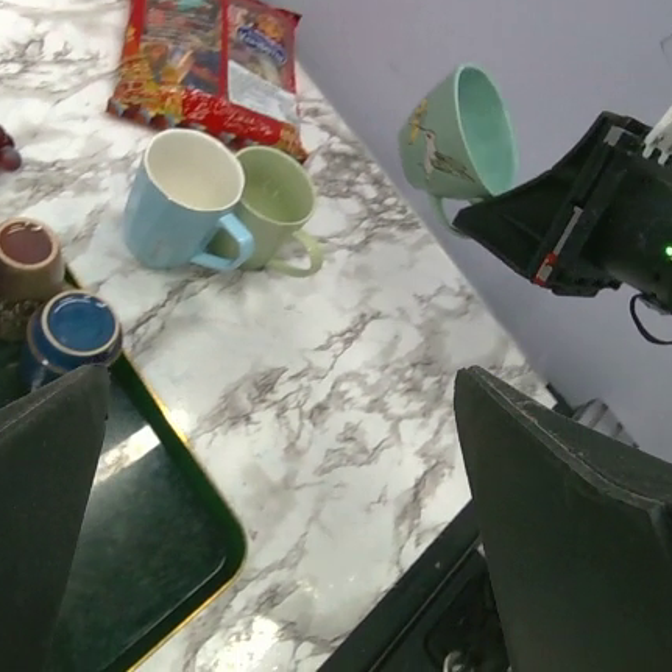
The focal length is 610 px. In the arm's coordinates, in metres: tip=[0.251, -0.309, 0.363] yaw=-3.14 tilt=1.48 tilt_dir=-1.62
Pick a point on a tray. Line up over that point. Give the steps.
Tray: pixel (162, 546)
Spot straight below the gripper: (61, 589)
Offset right in the picture ≈ 0.065 m
Offset up in the picture ≈ 0.034 m
Picture right, in the arm's axes = (cos(yaw), sin(yaw)) = (cos(-3.14), sin(-3.14)) = (-1.000, -0.002)
Picture up, in the arm's axes = (-sin(yaw), cos(yaw)) = (0.002, -1.000)
Move = offset right · picture right + offset up · picture up = 0.065 · (-1.000, -0.002) + 0.034 · (0.002, -1.000) = (-0.065, -0.034) m
Goal = tip + move = (0.251, -0.309) + (-0.065, -0.034) = (0.186, -0.343) m
Length of the move = √((-0.065)² + (-0.034)²) = 0.073 m
Lined up before the move (within 0.02 m)? 0.073 ≥ 0.02, so no
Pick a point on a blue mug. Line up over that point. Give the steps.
Blue mug: pixel (75, 329)
Spot straight below the gripper: (61, 589)
Offset right in the picture ≈ -0.035 m (as if seen from straight overhead; perspective puts the point's pixel right of the landing spot)
Offset up in the picture ≈ 0.146 m
Picture right, in the arm's axes = (cos(yaw), sin(yaw)) = (cos(-3.14), sin(-3.14)) = (-1.000, -0.002)
Picture up, in the arm's axes = (-sin(yaw), cos(yaw)) = (0.002, -1.000)
Move = offset right · picture right + offset up · picture up = -0.035 · (-1.000, -0.002) + 0.146 · (0.002, -1.000) = (0.035, -0.146) m
Goal = tip + move = (0.251, -0.309) + (0.035, -0.146) = (0.286, -0.455) m
Length of the move = √(0.035² + (-0.146)²) = 0.150 m
Lined up before the move (within 0.02 m)? 0.150 ≥ 0.02, so no
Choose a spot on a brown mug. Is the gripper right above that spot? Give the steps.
Brown mug: pixel (19, 267)
Spot straight below the gripper: (61, 589)
Offset right in the picture ≈ -0.079 m
Offset up in the picture ≈ 0.178 m
Picture right, in the arm's axes = (cos(yaw), sin(yaw)) = (cos(-3.14), sin(-3.14)) = (-1.000, -0.002)
Picture up, in the arm's axes = (-sin(yaw), cos(yaw)) = (0.002, -1.000)
Move = offset right · picture right + offset up · picture up = -0.079 · (-1.000, -0.002) + 0.178 · (0.002, -1.000) = (0.079, -0.178) m
Goal = tip + move = (0.251, -0.309) + (0.079, -0.178) = (0.330, -0.487) m
Length of the move = √(0.079² + (-0.178)²) = 0.195 m
Lined up (within 0.02 m)? 0.195 ≥ 0.02, so no
